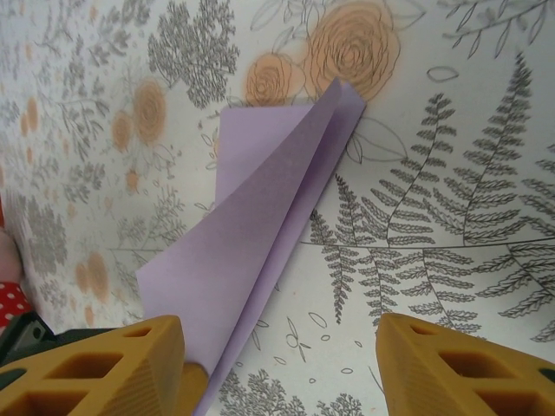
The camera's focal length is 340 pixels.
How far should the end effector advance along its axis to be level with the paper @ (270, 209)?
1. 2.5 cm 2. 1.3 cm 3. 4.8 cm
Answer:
3. 4.8 cm
